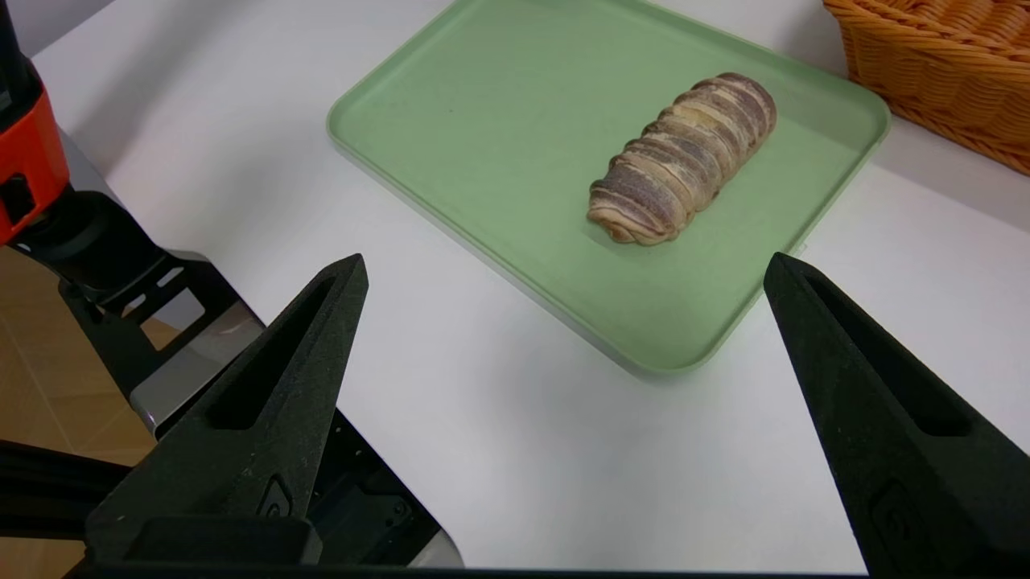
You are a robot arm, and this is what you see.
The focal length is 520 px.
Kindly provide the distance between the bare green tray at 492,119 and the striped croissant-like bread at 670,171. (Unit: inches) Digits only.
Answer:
6.8
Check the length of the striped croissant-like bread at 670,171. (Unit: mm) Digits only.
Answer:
147
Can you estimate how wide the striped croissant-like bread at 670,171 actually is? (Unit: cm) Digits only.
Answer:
6.5
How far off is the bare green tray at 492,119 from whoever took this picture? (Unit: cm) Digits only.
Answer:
43.5
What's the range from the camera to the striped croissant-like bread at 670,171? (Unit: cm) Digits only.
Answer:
33.1
